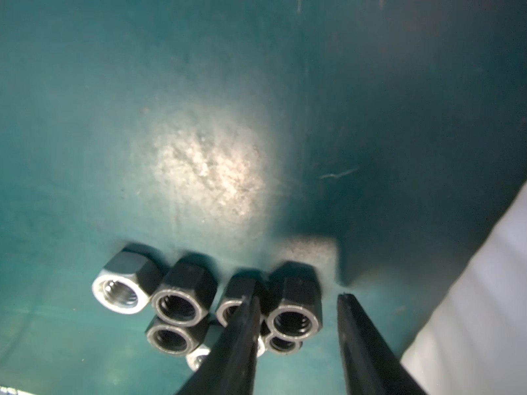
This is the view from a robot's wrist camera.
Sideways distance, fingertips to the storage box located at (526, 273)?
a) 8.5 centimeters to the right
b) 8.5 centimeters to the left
a
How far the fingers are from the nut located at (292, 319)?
0.5 centimeters
